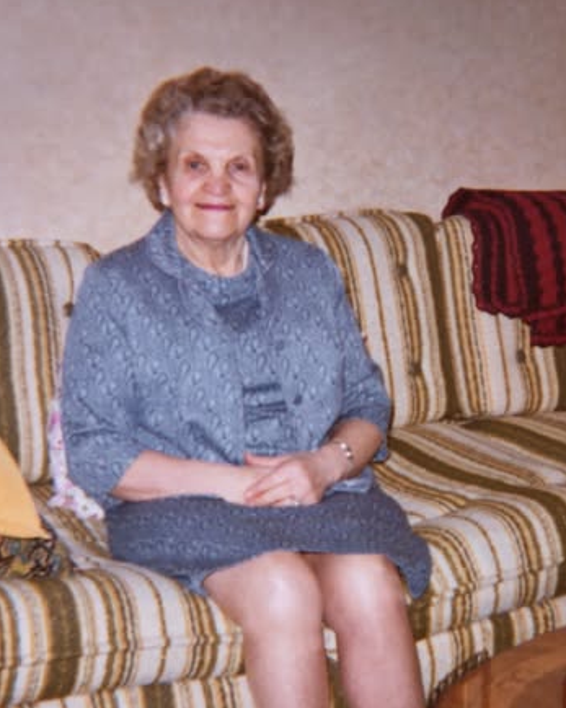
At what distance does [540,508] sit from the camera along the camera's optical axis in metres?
2.08

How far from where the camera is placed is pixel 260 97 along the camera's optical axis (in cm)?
199

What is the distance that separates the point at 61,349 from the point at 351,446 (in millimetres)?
624

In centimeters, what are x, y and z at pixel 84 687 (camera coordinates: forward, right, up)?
(163, -28, -47)

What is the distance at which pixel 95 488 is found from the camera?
184 cm

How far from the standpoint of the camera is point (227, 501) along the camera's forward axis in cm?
179

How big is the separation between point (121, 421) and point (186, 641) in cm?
38

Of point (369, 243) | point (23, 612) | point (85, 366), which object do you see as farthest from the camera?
point (369, 243)

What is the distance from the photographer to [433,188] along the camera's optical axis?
308 cm

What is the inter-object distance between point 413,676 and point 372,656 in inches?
2.5

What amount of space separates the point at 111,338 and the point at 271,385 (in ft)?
0.91

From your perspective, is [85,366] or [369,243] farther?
[369,243]

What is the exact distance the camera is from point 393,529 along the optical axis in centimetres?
183

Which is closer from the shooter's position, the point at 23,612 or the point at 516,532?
the point at 23,612

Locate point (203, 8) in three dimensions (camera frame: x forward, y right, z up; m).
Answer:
(2.67, -0.18, 0.78)

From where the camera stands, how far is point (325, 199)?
2929 mm

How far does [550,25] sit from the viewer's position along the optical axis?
10.5 ft

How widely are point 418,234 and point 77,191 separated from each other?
78 cm

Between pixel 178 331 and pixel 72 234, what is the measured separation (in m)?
0.81

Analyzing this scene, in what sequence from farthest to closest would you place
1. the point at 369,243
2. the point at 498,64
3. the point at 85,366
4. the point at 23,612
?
1. the point at 498,64
2. the point at 369,243
3. the point at 85,366
4. the point at 23,612

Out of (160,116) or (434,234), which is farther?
(434,234)

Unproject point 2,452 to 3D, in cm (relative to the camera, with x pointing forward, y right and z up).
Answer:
(177, -43, -15)

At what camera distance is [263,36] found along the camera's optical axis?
276 centimetres
